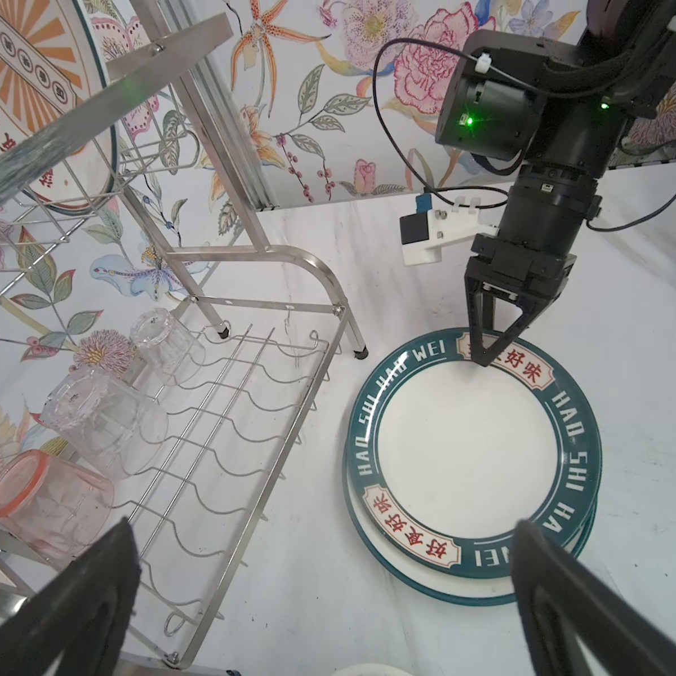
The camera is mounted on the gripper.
end effector tip to the green-rimmed plate near (474, 444) distance: 10.9in
